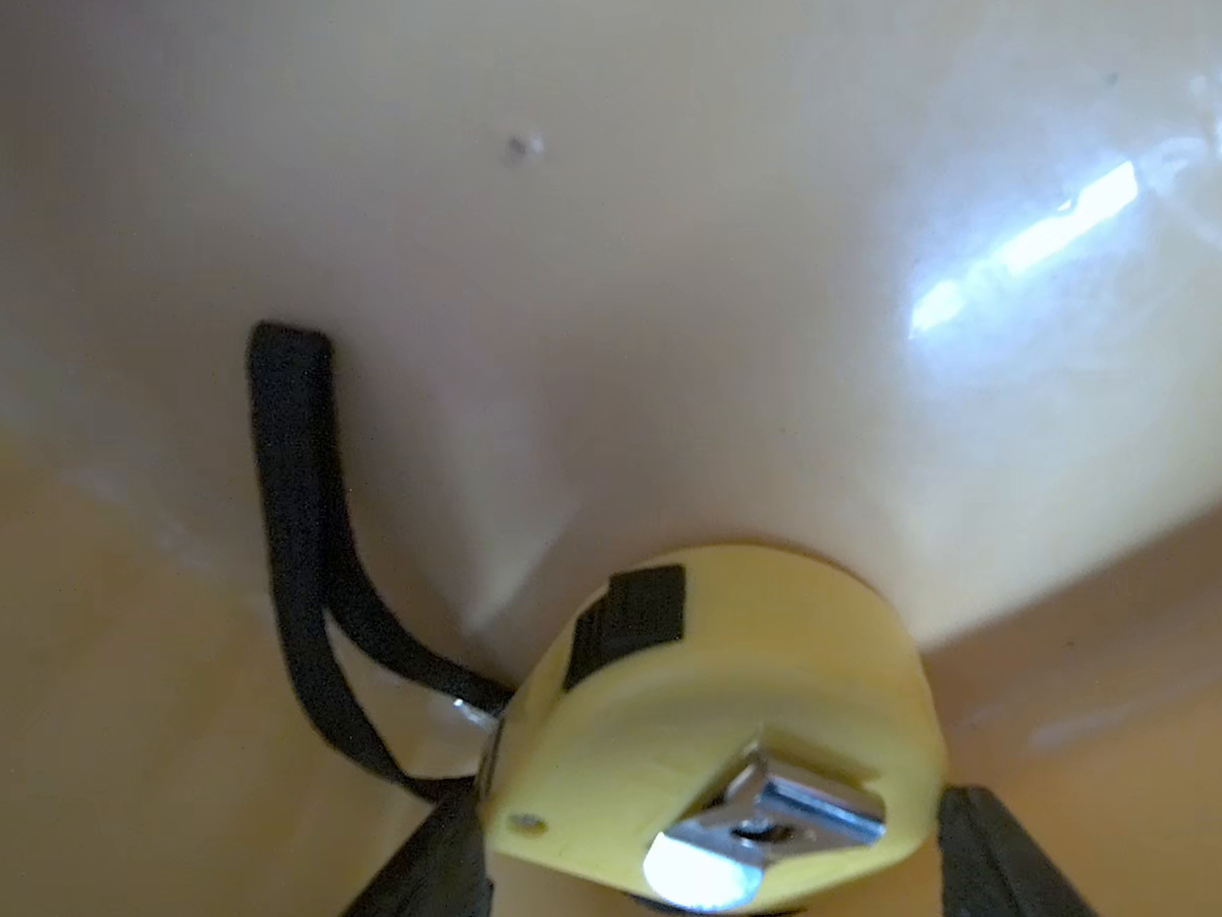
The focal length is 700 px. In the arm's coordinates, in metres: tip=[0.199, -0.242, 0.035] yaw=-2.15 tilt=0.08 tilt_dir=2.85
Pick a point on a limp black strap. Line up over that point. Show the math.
Limp black strap: at (322, 583)
Spot straight below the gripper: (704, 836)
Gap right in the picture ≈ -0.050 m
Gap up in the picture ≈ 0.029 m
Picture right, in the arm's axes = (cos(yaw), sin(yaw)) = (cos(-2.15), sin(-2.15)) = (-0.547, -0.837)
Picture up, in the arm's axes = (-sin(yaw), cos(yaw)) = (0.837, -0.547)
Move = gap right × picture right + gap up × picture up = -0.050 × (-0.547, -0.837) + 0.029 × (0.837, -0.547) = (0.052, 0.026) m
New position = tip + move = (0.199, -0.242) + (0.052, 0.026) = (0.251, -0.216) m
Length of the move = √(0.052² + 0.026²) = 0.058 m
Lined up before the move (within 0.02 m)? 0.058 ≥ 0.02, so no
